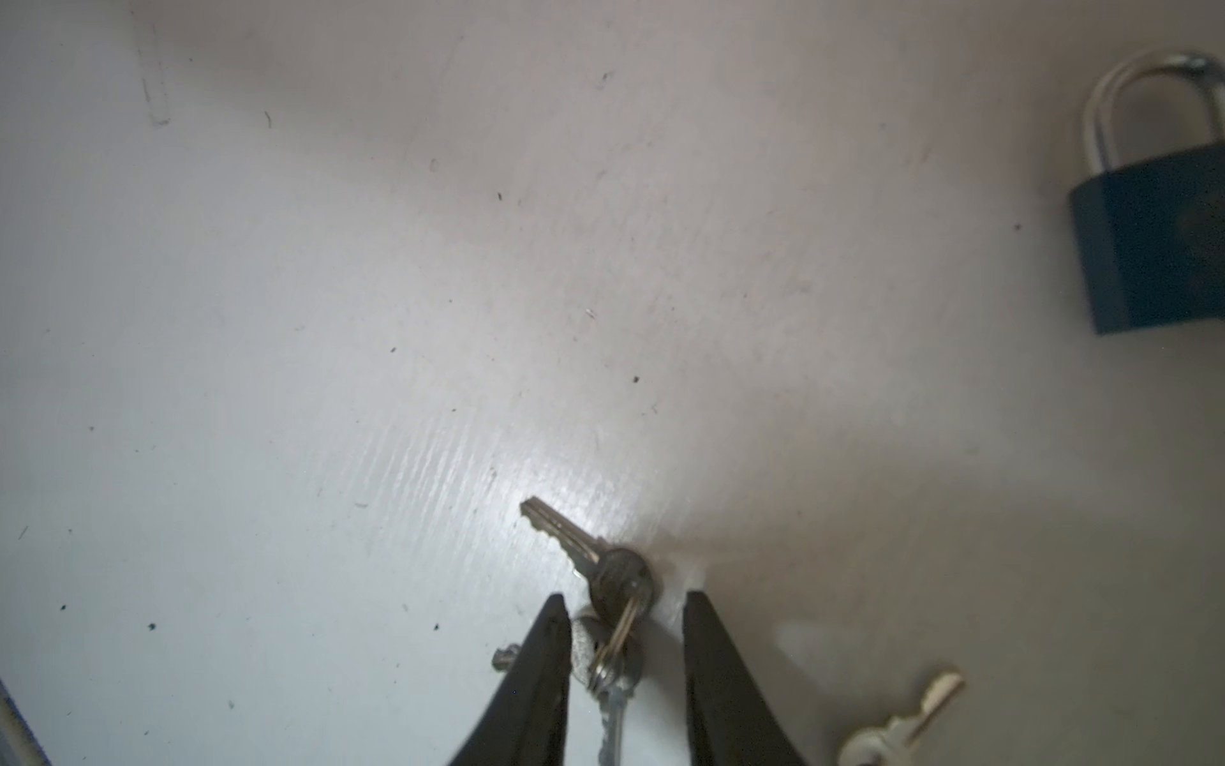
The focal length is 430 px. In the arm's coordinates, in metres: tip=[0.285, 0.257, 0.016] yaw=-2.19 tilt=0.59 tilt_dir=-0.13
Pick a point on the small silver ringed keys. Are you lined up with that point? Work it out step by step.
Small silver ringed keys: at (614, 582)
Spot straight below the gripper: (632, 602)
Offset right in the picture ~ -0.005 m
Offset up in the picture ~ 0.003 m
Picture right, in the arm's axes = (cos(yaw), sin(yaw)) = (cos(-2.19), sin(-2.19)) = (-0.580, -0.814)
Picture up, in the arm's axes = (-sin(yaw), cos(yaw)) = (0.814, -0.580)
Move = offset right * picture right + offset up * picture up = -0.005 * (-0.580, -0.814) + 0.003 * (0.814, -0.580) = (0.005, 0.002) m
Goal = tip + move = (0.285, 0.257) + (0.005, 0.002) = (0.290, 0.259) m
Length of the move = sqrt(0.005**2 + 0.002**2) = 0.005 m
Lined up (within 0.02 m)? 0.005 < 0.02, so yes
